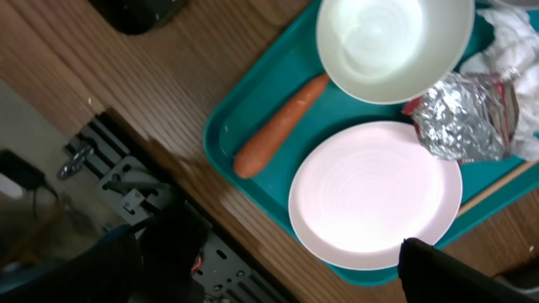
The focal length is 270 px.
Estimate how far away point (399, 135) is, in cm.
28.2
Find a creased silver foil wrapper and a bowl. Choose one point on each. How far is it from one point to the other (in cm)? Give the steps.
Creased silver foil wrapper: at (465, 113), depth ≈ 23.4 cm
Bowl: at (392, 42), depth ≈ 25.6 cm
Gap across the image ≈ 8.8 cm
Depth gap = 25.6 − 23.4 = 2.2 cm
Total distance = √(gap across the image² + depth gap²) = √(8.8² + 2.2²) = 9.1 cm
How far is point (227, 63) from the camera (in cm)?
27.5
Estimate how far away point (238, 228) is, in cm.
34.4
